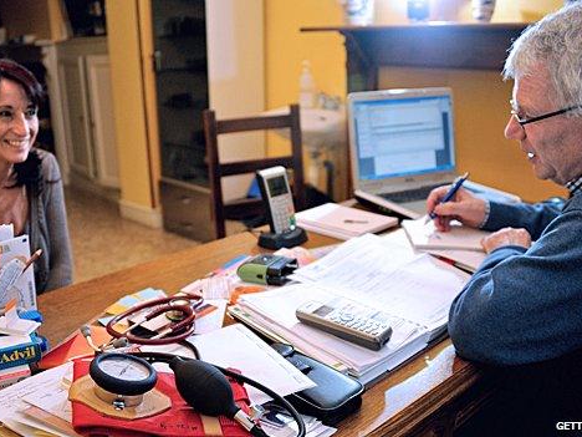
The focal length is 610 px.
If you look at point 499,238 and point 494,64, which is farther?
point 494,64

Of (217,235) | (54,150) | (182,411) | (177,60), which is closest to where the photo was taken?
(182,411)

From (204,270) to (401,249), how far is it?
467mm

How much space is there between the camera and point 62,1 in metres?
4.28

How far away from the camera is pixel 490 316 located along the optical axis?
3.18ft

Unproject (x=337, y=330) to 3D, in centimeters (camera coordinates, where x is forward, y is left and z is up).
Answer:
(102, -8, -19)

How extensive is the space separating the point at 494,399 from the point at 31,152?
139 centimetres

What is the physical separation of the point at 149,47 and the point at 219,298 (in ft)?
8.59

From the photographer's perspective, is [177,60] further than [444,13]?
Yes

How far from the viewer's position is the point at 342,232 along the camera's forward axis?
63.5 inches

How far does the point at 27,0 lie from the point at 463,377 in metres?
4.65

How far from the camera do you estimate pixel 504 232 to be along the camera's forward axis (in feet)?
4.53

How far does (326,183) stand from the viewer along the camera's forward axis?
324 cm

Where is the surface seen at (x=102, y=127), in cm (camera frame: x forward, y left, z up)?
(421, 133, 64)

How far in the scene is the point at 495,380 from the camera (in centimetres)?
110

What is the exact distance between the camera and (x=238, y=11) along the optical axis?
333cm

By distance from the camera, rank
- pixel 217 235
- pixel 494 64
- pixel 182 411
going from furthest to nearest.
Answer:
pixel 494 64
pixel 217 235
pixel 182 411

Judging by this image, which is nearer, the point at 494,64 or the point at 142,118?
the point at 494,64

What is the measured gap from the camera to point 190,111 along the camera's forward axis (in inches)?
144

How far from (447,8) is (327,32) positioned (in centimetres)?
73

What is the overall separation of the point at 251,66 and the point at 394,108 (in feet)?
5.74

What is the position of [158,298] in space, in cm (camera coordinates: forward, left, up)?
(119, 26, -16)

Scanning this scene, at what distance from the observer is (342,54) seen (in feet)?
10.2
